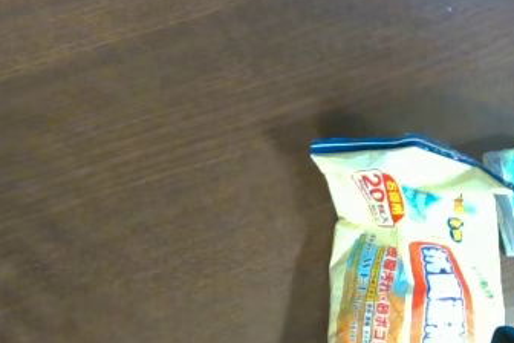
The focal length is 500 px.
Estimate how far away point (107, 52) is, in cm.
35.4
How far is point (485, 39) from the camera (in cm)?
37.5
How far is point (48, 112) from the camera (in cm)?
34.7
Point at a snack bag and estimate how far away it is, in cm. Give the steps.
Position in the image: (418, 311)
Edge pixels: (331, 296), (501, 294)
Apparent span = sqrt((501 - 331)^2 + (296 - 294)^2) = 170 px
True span: about 10.8 cm
Distance from the camera = focal length * true span / apparent span = 500 * 10.8 / 170 = 31.8 cm
